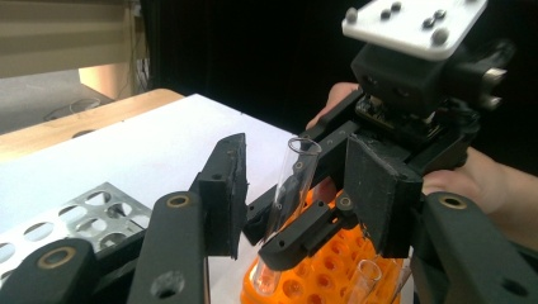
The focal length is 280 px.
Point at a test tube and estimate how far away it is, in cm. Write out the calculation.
Position in the image: (367, 275)
Endpoints: (352, 278), (373, 288)
Apparent size = sqrt((373 - 352)^2 + (288 - 278)^2) = 23 px
Real size ≈ 1.4 cm
Distance = focal length * real size / apparent size = 280 * 1.4 / 23 = 17.0 cm
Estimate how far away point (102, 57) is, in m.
1.585
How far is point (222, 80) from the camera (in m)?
1.385
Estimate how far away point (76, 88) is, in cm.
197.2
